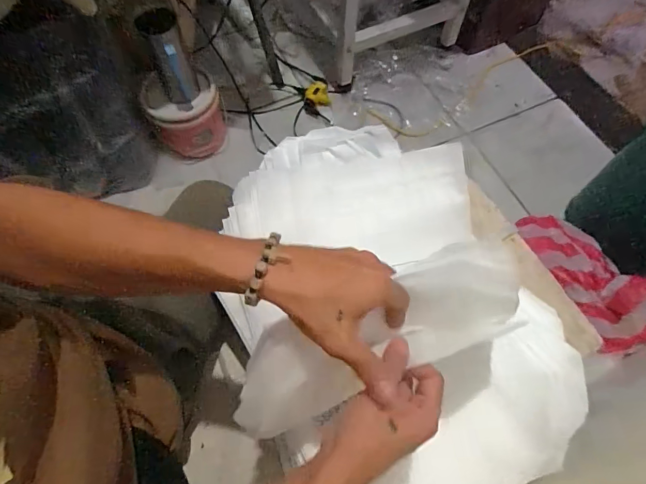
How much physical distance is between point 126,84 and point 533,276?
3.299ft

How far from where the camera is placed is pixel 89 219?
0.316 m

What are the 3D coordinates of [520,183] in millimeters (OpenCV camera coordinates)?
(687, -204, 1384)

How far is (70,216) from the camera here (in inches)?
12.36

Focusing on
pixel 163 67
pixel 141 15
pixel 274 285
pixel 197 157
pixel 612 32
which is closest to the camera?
pixel 274 285

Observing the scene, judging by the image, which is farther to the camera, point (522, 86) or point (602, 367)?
point (522, 86)

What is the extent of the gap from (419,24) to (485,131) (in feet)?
1.361

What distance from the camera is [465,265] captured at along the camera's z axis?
1.145 ft

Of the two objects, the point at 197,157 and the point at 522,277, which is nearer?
the point at 522,277

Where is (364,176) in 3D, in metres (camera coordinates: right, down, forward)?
(0.057, -0.090, 0.547)

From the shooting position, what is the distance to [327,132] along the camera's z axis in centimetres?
65.6

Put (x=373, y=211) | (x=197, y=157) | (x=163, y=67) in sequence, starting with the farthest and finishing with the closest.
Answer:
(x=197, y=157) → (x=163, y=67) → (x=373, y=211)

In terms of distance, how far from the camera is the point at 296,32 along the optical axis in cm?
146.4

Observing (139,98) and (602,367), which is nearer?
(602,367)

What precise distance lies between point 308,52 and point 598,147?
3.569ft

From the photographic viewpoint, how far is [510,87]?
55.95 inches

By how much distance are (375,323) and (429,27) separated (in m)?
1.252

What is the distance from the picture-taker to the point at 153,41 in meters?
0.934

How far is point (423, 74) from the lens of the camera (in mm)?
1357

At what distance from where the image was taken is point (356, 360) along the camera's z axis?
0.309 meters

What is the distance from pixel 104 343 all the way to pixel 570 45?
1.922 meters

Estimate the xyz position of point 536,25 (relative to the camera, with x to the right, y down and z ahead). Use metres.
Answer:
(0.814, -0.825, 1.517)

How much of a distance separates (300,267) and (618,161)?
42.18 inches
